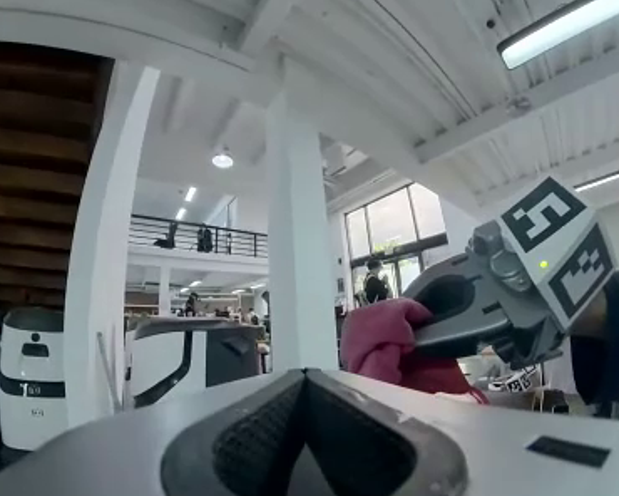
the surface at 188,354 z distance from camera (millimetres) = 1142
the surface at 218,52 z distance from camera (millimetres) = 1106
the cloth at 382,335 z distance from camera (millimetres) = 182
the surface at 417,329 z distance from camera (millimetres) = 192
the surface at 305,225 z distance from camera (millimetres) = 1176
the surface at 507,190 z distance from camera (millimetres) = 3185
